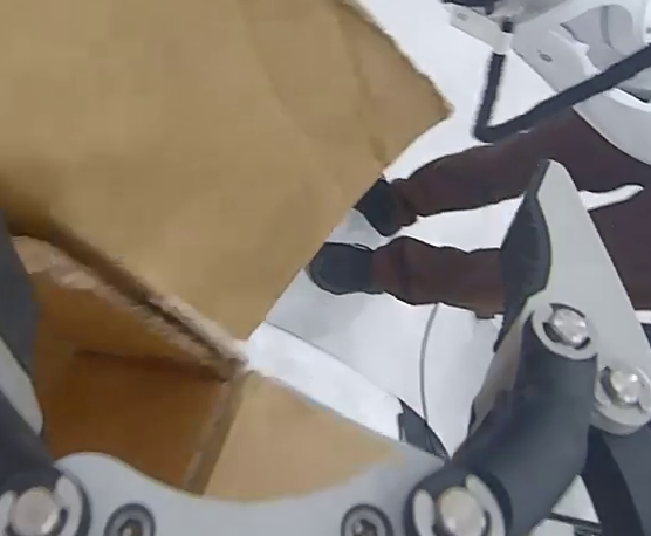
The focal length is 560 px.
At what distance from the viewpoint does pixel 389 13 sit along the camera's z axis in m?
1.581

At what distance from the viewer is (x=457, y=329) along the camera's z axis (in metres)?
1.690

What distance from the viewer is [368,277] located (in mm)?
1242

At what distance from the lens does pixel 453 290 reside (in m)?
1.125

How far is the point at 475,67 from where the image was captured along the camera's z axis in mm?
1845

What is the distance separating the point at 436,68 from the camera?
1.699 meters
